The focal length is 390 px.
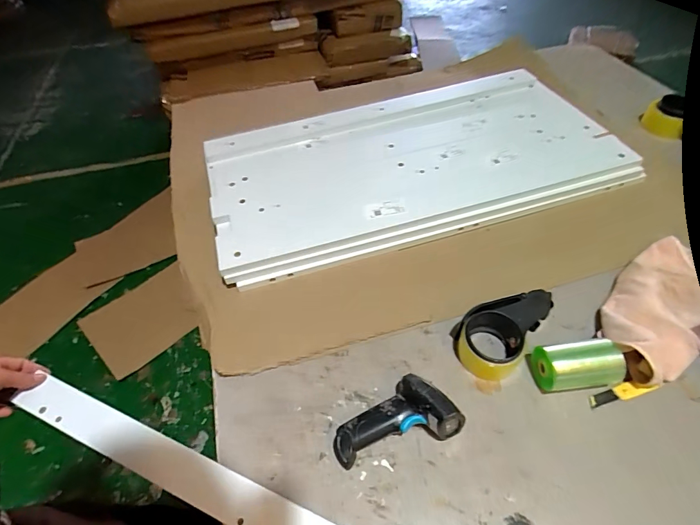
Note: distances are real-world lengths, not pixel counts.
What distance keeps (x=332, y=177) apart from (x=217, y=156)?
24.1cm

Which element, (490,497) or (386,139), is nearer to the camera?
(490,497)

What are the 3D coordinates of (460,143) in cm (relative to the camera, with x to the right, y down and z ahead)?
(21.6, -23.4, 77.2)

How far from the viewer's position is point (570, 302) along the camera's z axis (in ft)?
1.997

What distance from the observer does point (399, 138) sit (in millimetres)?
807

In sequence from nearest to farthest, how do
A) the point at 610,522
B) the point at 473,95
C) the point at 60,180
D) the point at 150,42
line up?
the point at 610,522
the point at 473,95
the point at 150,42
the point at 60,180

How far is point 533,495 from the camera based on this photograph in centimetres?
45.6

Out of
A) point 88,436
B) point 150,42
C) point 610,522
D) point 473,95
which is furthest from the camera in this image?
point 150,42

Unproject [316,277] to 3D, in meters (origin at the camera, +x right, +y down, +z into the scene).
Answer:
(-0.055, 0.025, 0.659)

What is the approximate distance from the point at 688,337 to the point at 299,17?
1.836 metres

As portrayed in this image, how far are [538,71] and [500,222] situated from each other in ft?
2.255

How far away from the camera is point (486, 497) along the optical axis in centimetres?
45.7

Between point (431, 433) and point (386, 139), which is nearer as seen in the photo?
point (431, 433)

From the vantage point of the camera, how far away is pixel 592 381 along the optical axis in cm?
50.2

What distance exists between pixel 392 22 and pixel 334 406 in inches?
82.39

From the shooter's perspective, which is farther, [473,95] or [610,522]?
[473,95]

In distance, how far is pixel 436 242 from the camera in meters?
0.695

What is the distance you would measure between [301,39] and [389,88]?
1027 mm

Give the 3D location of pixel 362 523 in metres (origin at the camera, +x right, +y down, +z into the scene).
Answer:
(0.014, 0.295, 0.445)

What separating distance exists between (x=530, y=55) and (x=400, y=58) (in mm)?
1053

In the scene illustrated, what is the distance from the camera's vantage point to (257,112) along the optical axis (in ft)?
3.365

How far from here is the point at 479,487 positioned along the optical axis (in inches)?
18.24

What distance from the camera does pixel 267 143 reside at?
0.825 metres
